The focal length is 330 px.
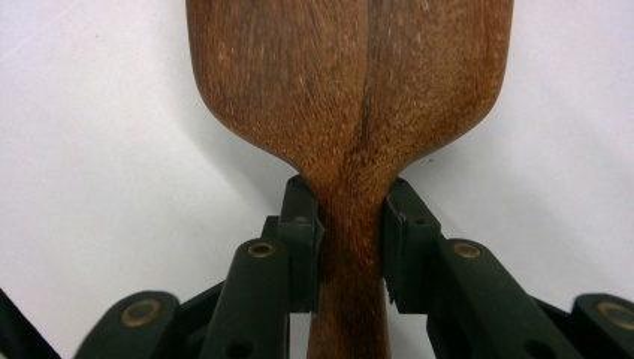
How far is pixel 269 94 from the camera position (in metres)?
0.066

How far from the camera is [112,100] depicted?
0.112 m

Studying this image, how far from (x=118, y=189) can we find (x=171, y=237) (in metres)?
0.025

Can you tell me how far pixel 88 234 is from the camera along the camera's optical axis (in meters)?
0.111

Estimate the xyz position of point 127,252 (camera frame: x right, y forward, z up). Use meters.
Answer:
(-0.065, 0.111, -0.025)

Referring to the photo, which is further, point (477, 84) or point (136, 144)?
point (136, 144)

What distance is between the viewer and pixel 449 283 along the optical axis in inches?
2.36

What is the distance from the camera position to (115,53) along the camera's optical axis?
0.113 m

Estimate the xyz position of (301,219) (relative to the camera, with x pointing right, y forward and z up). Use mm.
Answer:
(-3, 66, -8)

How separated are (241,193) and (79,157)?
0.057 m

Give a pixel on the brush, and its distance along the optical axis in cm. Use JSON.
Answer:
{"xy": [352, 96], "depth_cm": 6.4}

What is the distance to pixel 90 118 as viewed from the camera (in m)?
0.112

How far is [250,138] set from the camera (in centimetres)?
7.0

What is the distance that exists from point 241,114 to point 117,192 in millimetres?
72

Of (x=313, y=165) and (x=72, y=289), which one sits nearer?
(x=313, y=165)

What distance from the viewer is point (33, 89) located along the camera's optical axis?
0.112 metres

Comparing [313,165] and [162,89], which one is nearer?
[313,165]
